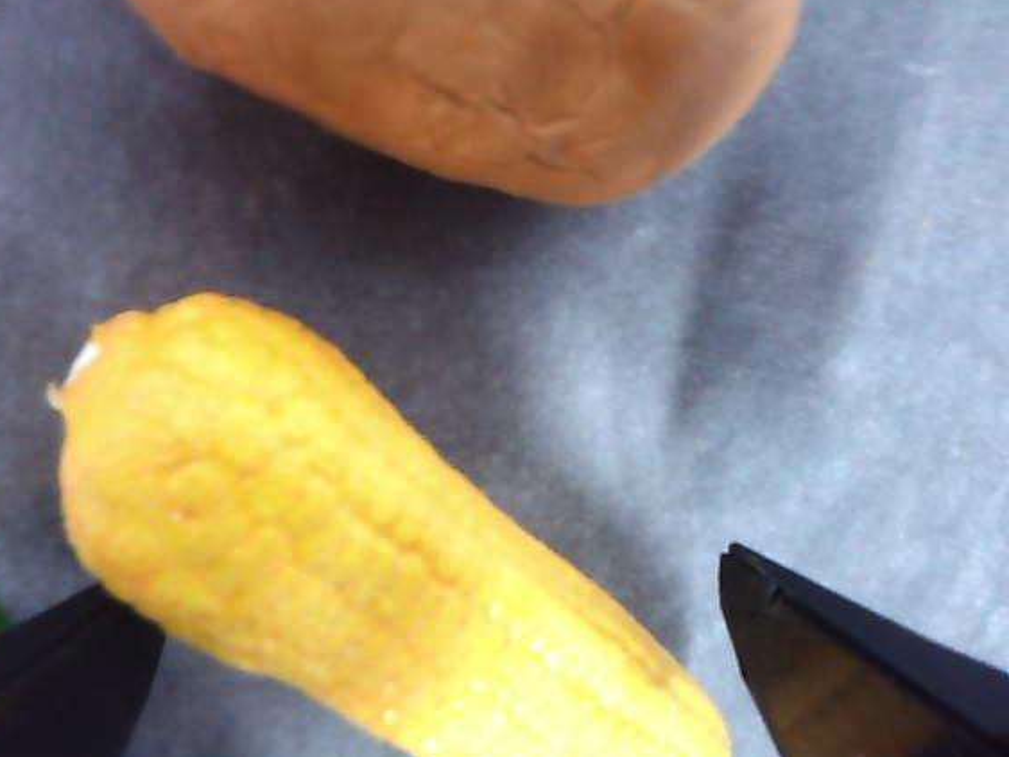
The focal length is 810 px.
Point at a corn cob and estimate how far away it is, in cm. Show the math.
Pixel: (366, 573)
Edge pixels: (312, 695), (466, 479)
Size in pixels = √((466 − 312)² + (695 − 479)²) = 265 px
True size ≈ 3.8 cm
Distance = focal length × true size ÷ size in pixels = 810 × 3.8 ÷ 265 = 11.6 cm
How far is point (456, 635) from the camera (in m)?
0.117
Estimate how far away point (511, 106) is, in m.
0.095
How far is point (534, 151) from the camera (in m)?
0.101
